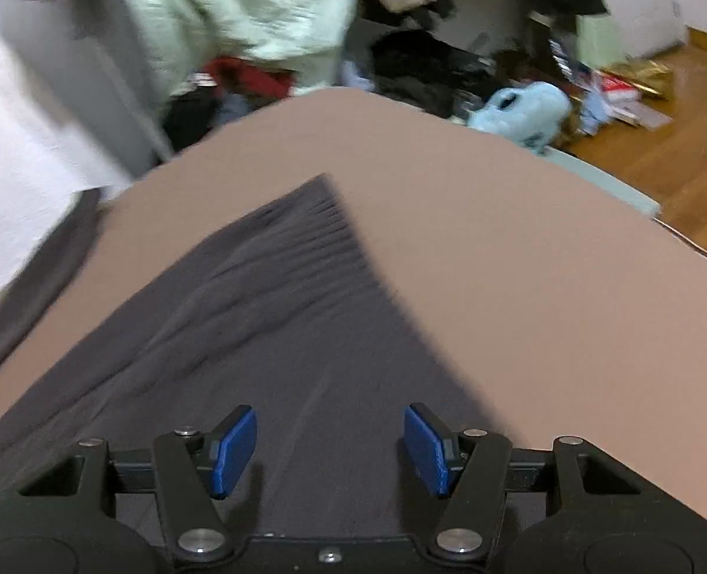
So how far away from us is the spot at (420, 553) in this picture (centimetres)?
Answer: approximately 5.5 cm
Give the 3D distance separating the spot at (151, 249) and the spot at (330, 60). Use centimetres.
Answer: approximately 69.6 cm
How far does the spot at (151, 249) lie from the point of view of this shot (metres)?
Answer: approximately 0.379 m
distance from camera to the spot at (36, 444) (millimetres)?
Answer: approximately 237 mm
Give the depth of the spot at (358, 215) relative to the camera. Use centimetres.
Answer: approximately 31.6 cm
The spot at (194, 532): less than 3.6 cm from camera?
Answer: nope
